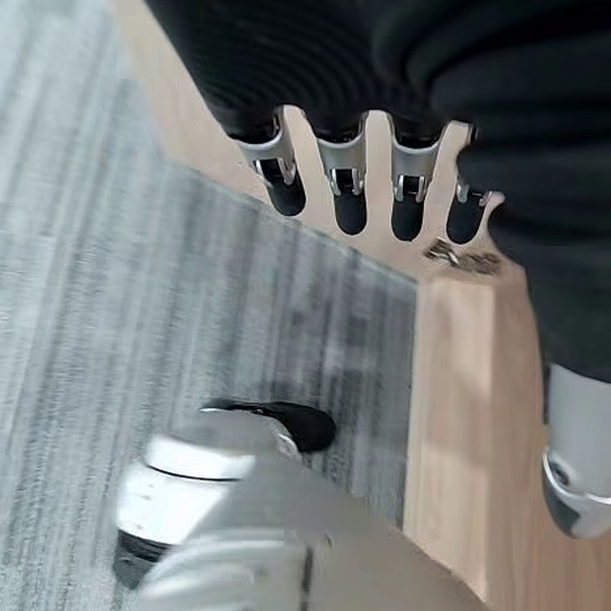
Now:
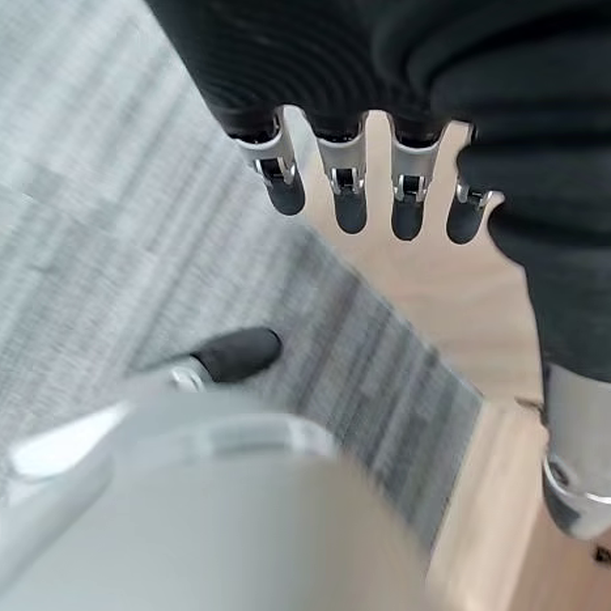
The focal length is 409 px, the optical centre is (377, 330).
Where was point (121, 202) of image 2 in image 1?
[8, 200]
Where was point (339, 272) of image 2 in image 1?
[235, 208]
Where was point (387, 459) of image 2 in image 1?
[336, 363]
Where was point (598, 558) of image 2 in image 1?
hidden
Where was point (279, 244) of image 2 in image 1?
[168, 197]
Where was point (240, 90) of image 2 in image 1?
on the gripper
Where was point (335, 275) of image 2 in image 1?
[232, 211]
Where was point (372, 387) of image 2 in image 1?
[301, 303]
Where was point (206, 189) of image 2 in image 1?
[82, 168]
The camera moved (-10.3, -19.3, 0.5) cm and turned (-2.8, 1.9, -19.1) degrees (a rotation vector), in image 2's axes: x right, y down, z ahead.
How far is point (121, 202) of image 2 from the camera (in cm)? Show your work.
Match in image 1: (8, 200)
Lens distortion: small
Corrected for the turn = (8, 200) rotated by (2.8, -1.9, 19.1) degrees = (44, 51)
Parallax in y = 51 − 202 = -151 px
Pixels from centre = 51 − 330 = -279 px
Depth = (focal length × move down − pixels from centre × move ahead) ÷ parallax = (409 × (-19.3) − (-279) × 0.5) ÷ (-151) = (-7893.7 − (-139.5)) ÷ (-151) = -7754.2 ÷ (-151) = 51.4 cm
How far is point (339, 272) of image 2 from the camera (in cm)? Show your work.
Match in image 1: (235, 208)
Lens distortion: small
Corrected for the turn = (235, 208) rotated by (2.8, -1.9, 19.1) degrees = (270, 141)
Parallax in y = 141 − 272 = -131 px
Pixels from centre = 141 − 330 = -189 px
Depth = (focal length × move down − pixels from centre × move ahead) ÷ parallax = (409 × (-19.3) − (-189) × 0.5) ÷ (-131) = (-7893.7 − (-94.5)) ÷ (-131) = -7799.2 ÷ (-131) = 59.5 cm
